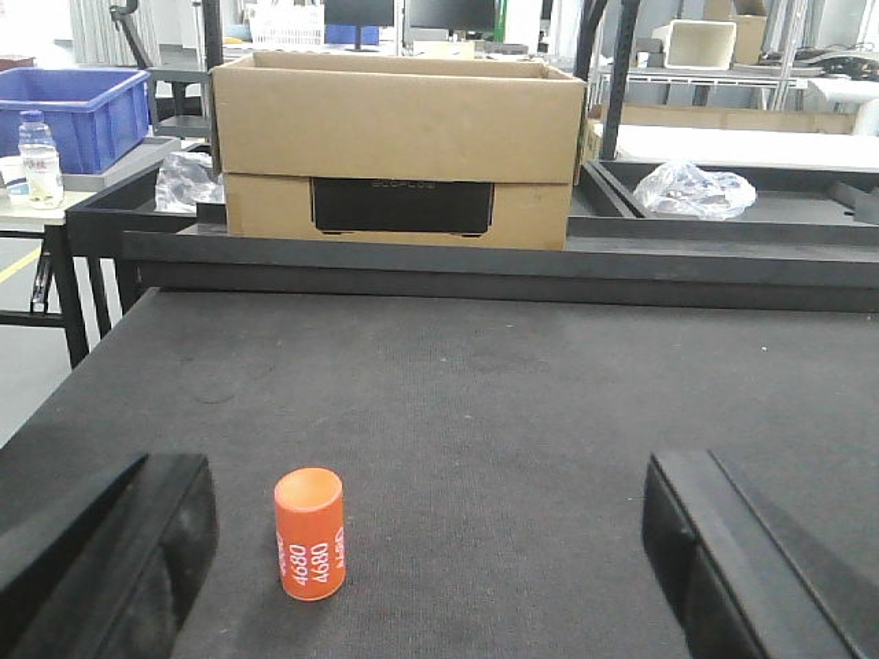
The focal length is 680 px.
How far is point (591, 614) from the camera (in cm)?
45.9
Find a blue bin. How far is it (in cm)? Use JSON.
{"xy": [69, 118], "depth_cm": 134.0}
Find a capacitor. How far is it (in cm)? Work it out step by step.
Location: (309, 534)
Opposite edges: (306, 467), (315, 600)
Apparent size = √((315 − 306)² + (600 − 467)²) = 133 px
Real size ≈ 8.6 cm
Depth = focal length × real size ÷ apparent size = 680 × 8.6 ÷ 133 = 44.0 cm
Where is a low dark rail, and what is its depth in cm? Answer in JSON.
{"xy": [482, 268], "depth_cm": 89.2}
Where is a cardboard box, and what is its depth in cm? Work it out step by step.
Location: (396, 136)
Opposite edges: (218, 141), (579, 158)
Apparent size = √((579 − 218)² + (158 − 141)²) = 361 px
Real size ≈ 45.2 cm
Depth = focal length × real size ÷ apparent size = 680 × 45.2 ÷ 361 = 85.1 cm
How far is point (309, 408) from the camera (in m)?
0.668
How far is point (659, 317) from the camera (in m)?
0.889
